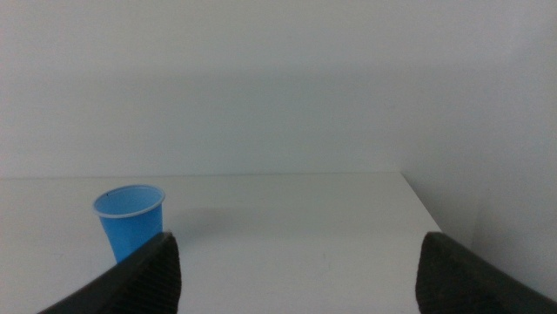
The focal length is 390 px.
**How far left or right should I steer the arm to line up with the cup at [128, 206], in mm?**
Maybe 176 millimetres to the left.

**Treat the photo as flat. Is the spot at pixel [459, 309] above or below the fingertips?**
In the photo, the spot at pixel [459, 309] is below the fingertips.

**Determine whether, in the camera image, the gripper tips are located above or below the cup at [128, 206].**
The gripper tips appear below the cup at [128, 206] in the camera image.

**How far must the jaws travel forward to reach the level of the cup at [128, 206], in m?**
Approximately 0.298 metres.

